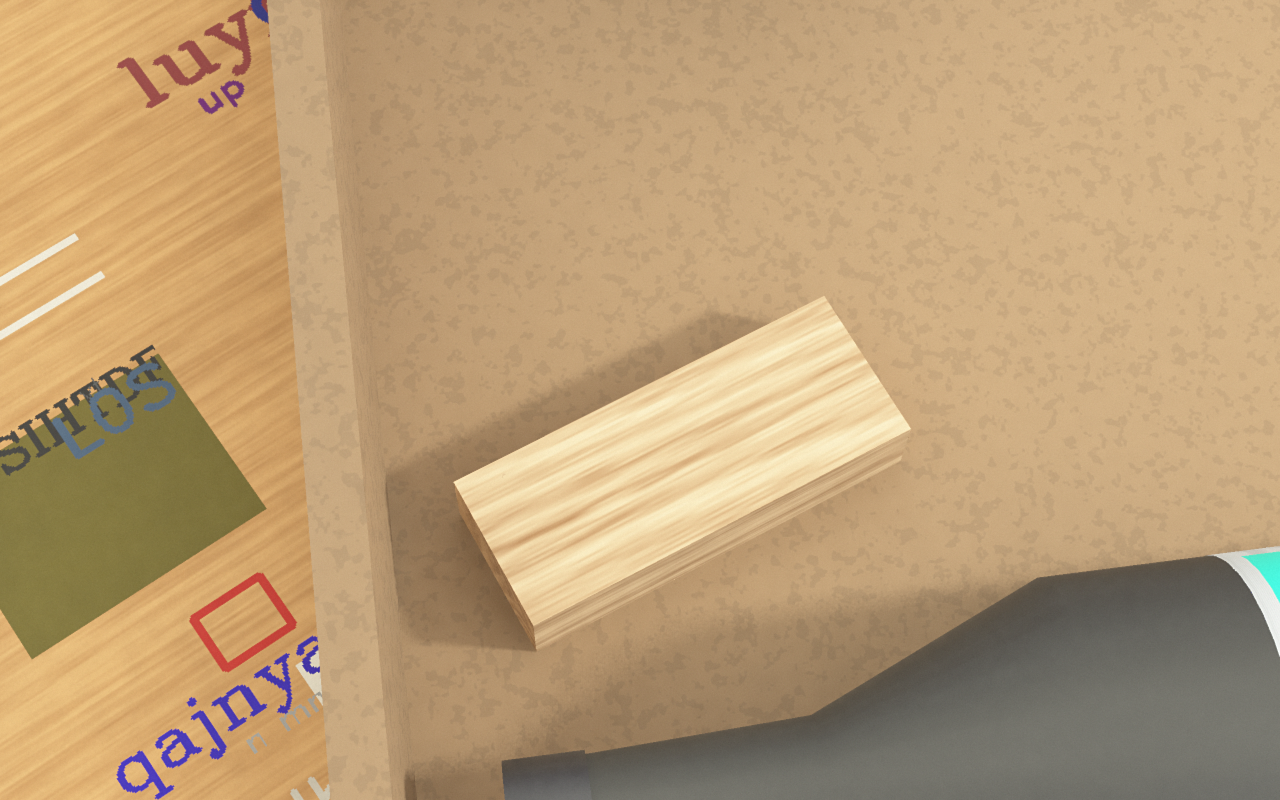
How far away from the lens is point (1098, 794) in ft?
1.321

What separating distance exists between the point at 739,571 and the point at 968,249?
0.103 m

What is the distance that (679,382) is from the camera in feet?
1.616

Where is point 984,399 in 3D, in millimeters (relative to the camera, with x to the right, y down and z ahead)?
(83, 0, 513)

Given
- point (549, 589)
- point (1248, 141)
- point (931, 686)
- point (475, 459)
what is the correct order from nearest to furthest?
point (931, 686) < point (549, 589) < point (475, 459) < point (1248, 141)

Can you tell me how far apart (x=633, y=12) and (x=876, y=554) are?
6.28 inches

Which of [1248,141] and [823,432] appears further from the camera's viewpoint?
[1248,141]

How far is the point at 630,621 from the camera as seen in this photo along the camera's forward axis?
19.29 inches

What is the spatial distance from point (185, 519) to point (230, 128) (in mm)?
106

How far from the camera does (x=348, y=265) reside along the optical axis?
0.460m

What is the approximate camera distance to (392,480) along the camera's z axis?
0.503 meters

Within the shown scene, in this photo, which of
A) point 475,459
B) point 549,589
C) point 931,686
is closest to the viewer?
point 931,686

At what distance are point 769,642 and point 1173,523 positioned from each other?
0.328 ft

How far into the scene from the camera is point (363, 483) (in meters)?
0.426

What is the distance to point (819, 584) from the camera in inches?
19.45

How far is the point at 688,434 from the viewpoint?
487mm

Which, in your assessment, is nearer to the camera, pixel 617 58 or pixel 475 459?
pixel 475 459

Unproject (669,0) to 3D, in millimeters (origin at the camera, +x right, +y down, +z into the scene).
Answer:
(8, -104, 558)

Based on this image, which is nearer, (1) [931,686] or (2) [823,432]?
(1) [931,686]

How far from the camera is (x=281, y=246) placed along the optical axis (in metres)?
0.531

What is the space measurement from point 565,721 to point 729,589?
4.9cm

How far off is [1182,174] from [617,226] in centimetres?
14.3

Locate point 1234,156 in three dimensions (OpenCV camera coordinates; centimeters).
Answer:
(15.1, -6.2, 54.1)
